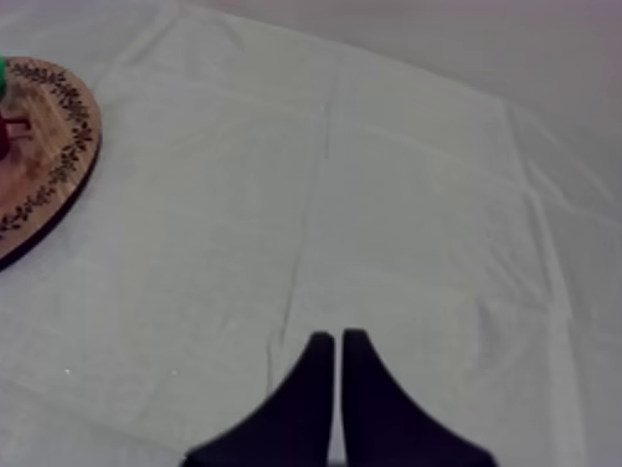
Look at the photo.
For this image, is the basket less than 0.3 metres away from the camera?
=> I don't see any basket in this image.
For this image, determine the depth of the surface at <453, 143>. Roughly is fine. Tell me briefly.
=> From the lens, the surface at <453, 143> is about 0.49 metres away.
